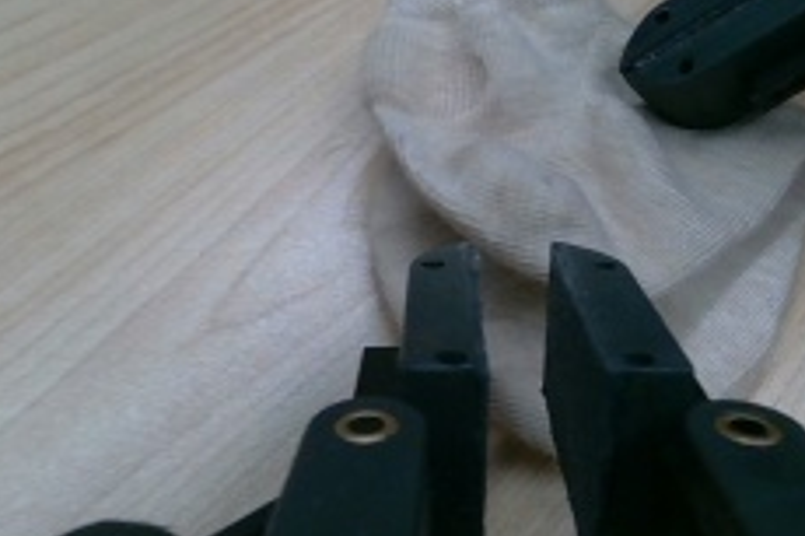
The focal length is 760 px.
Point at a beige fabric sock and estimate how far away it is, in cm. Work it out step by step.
Location: (533, 162)
Edges: (376, 35), (761, 355)
Size in pixels = sqrt((761 - 376)^2 + (355 - 35)^2) = 501 px
Physical size: about 8.3 cm
Distance from the camera = focal length * physical size / size in pixels = 760 * 8.3 / 501 = 12.6 cm
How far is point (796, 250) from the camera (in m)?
0.15
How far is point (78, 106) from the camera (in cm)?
15.4
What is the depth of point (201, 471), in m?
0.12
